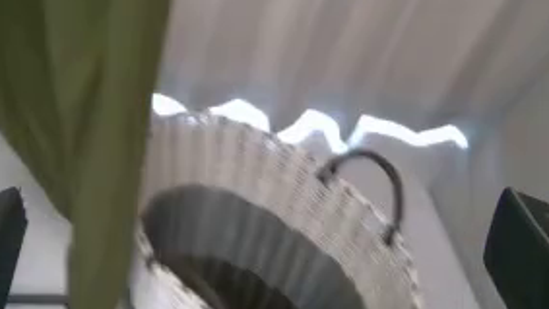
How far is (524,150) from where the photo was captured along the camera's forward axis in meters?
1.507

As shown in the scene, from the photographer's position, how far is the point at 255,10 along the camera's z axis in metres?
1.456

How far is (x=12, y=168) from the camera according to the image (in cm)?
132.3

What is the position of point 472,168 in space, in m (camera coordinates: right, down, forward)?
(0.504, 0.038, 1.660)

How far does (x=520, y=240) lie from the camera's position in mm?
191

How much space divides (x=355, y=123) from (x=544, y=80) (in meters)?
0.476

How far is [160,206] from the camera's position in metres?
1.013

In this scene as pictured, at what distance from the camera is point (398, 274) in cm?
86.9

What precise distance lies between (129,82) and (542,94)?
1.258m

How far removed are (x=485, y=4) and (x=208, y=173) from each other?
881 millimetres

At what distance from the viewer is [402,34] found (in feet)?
5.154

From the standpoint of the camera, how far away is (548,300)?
0.570 ft

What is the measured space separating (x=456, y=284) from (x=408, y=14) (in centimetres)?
63.4

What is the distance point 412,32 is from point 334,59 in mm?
191

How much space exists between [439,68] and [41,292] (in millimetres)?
1131

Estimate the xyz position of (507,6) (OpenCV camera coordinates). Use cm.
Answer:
(54.9, -34.5, 158.8)

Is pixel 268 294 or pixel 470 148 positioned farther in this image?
pixel 470 148

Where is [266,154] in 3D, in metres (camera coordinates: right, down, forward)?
(-0.013, 0.001, 0.995)

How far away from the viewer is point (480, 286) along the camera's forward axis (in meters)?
1.443

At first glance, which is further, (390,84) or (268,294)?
(390,84)
